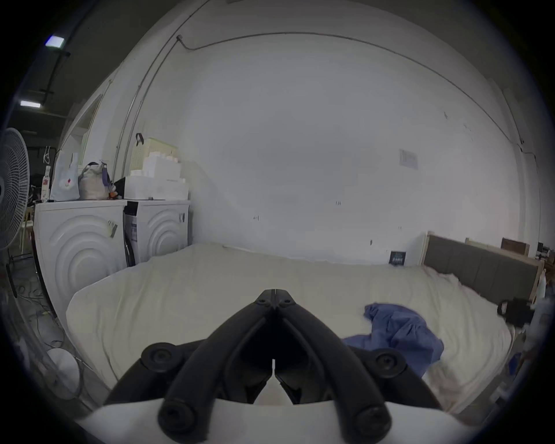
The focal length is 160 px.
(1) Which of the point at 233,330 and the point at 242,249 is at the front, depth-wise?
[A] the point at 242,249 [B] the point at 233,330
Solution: B
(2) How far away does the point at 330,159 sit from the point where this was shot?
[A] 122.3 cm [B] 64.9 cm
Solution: A
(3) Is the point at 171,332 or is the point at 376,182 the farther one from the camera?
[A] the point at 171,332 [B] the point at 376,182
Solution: B
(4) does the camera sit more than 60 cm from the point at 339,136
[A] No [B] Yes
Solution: B
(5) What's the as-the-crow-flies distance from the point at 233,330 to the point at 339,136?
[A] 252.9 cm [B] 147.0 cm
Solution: B
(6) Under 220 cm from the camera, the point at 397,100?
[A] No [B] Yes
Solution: B
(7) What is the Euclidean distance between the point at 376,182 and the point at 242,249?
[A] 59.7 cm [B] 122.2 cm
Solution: B
